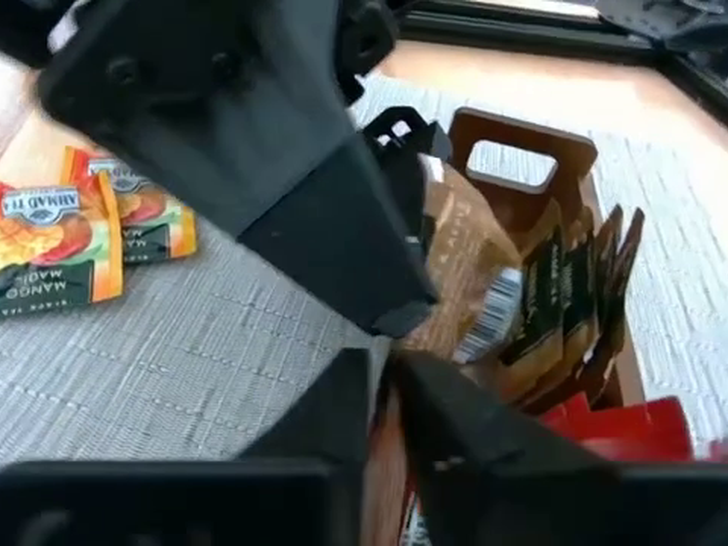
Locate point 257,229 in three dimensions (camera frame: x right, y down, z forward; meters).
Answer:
(-0.019, -0.008, 0.087)

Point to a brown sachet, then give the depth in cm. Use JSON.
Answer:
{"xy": [472, 273], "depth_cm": 12.5}

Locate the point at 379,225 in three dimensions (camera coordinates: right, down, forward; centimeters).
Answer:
(0.3, -0.8, 8.3)

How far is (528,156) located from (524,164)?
0.014m

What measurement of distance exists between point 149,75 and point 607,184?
1.058 ft

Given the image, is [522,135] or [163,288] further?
[522,135]

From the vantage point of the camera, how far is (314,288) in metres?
0.087

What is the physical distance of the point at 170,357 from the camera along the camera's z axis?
0.188 metres

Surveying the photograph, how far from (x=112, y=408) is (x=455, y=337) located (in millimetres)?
126

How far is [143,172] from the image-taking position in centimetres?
9.0

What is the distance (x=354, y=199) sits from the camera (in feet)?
0.275

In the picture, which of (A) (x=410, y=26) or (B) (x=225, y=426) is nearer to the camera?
(B) (x=225, y=426)

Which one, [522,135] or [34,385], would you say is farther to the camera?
[522,135]

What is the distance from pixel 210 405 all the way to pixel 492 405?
0.429 ft

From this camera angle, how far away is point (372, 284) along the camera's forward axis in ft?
0.277

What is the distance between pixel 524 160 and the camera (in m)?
0.341

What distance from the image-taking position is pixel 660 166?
1.210ft

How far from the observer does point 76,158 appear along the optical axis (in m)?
0.237
